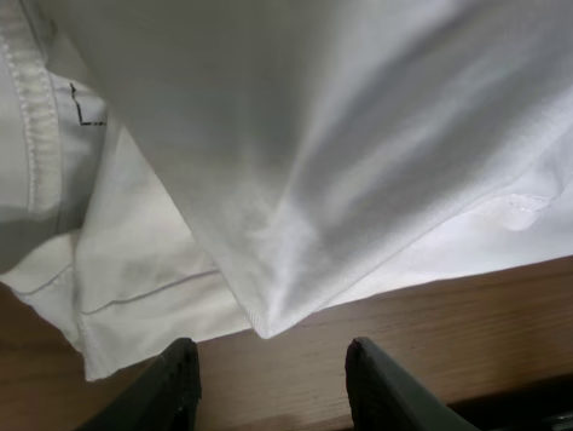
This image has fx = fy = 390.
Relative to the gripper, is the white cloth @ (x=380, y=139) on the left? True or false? false
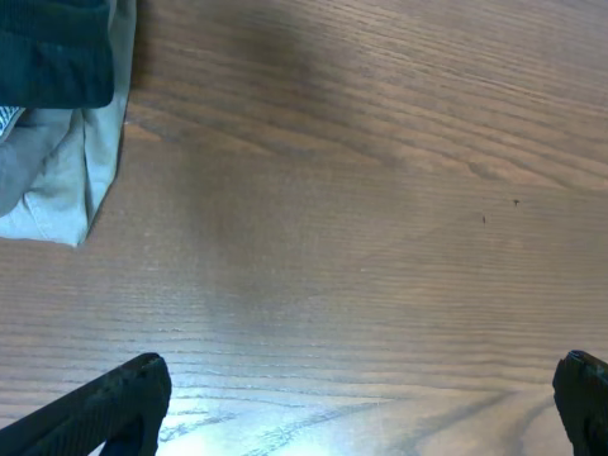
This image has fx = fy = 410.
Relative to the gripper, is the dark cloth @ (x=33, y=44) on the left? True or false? true
